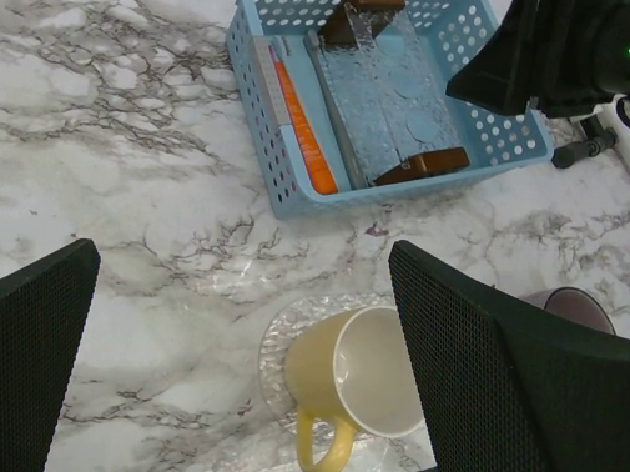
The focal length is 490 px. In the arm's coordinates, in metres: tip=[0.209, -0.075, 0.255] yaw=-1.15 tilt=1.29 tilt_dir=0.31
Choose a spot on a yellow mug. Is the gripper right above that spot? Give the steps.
Yellow mug: at (348, 371)
Spot straight below the gripper: (134, 335)
Offset right in the image ≈ 0.173 m
Offset up in the image ≈ -0.024 m
Image right, in the arm's axes = (cos(yaw), sin(yaw)) = (cos(-1.15), sin(-1.15)) = (0.408, -0.913)
Image up, in the arm's axes = (-sin(yaw), cos(yaw)) = (0.913, 0.408)
Move = offset right × image right + offset up × image up = 0.173 × (0.408, -0.913) + (-0.024) × (0.913, 0.408) = (0.049, -0.168) m
Goal = tip + move = (0.209, -0.075) + (0.049, -0.168) = (0.258, -0.243) m
Length of the move = √(0.049² + (-0.168)²) = 0.175 m
Lined up (within 0.02 m)? 0.175 ≥ 0.02, so no
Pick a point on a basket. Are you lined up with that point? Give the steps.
Basket: at (287, 5)
Spot straight below the gripper: (134, 335)
Offset right in the image ≈ 0.107 m
Offset up in the image ≈ 0.302 m
Image right, in the arm's axes = (cos(yaw), sin(yaw)) = (cos(-1.15), sin(-1.15)) = (0.408, -0.913)
Image up, in the arm's axes = (-sin(yaw), cos(yaw)) = (0.913, 0.408)
Move = offset right × image right + offset up × image up = 0.107 × (0.408, -0.913) + 0.302 × (0.913, 0.408) = (0.319, 0.026) m
Goal = tip + move = (0.209, -0.075) + (0.319, 0.026) = (0.528, -0.049) m
Length of the move = √(0.319² + 0.026²) = 0.320 m
Lined up (within 0.02 m)? 0.320 ≥ 0.02, so no
